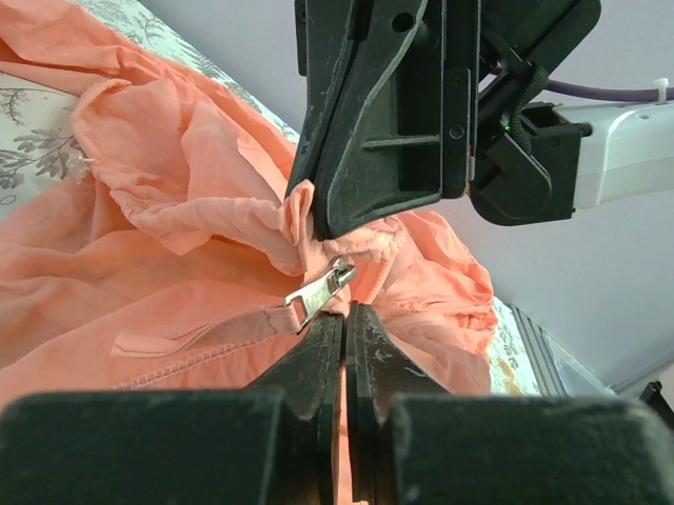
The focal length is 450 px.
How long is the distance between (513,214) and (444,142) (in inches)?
4.42

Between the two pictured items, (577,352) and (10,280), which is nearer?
(10,280)

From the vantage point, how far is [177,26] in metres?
0.61

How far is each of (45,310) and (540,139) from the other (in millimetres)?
269

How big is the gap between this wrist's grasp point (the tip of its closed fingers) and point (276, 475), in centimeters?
11.5

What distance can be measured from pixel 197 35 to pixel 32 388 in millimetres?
559

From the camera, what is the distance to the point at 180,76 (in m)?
0.39

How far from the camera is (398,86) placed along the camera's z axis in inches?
6.48

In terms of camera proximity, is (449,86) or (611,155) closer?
(449,86)

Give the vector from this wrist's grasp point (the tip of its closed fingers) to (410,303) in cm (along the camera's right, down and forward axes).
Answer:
(7.1, 3.2, 31.6)

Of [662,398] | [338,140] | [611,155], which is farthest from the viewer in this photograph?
[662,398]

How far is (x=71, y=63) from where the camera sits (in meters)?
0.36

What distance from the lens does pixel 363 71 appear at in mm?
139

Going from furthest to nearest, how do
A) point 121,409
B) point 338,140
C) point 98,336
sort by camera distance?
1. point 98,336
2. point 338,140
3. point 121,409

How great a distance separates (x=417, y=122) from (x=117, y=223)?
0.665ft

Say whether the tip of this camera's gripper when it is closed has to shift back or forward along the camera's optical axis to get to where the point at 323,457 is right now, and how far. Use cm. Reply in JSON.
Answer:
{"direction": "back", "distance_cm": 9.9}

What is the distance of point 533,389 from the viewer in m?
0.57

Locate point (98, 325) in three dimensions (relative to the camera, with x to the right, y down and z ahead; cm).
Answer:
(-10.3, 3.2, 19.9)

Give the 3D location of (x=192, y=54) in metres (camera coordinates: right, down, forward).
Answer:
(-0.183, -0.251, 0.580)

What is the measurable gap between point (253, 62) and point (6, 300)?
49.7 cm

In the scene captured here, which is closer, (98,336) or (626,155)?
(98,336)

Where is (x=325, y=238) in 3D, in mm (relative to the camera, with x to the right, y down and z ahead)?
(-3, -4, 126)

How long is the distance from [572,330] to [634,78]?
0.42 metres

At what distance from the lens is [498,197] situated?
258mm

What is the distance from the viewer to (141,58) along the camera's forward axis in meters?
0.38

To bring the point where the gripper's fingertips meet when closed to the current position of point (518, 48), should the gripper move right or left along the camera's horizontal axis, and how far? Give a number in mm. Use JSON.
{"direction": "right", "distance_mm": 81}

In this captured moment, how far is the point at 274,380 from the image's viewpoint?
8.3 centimetres
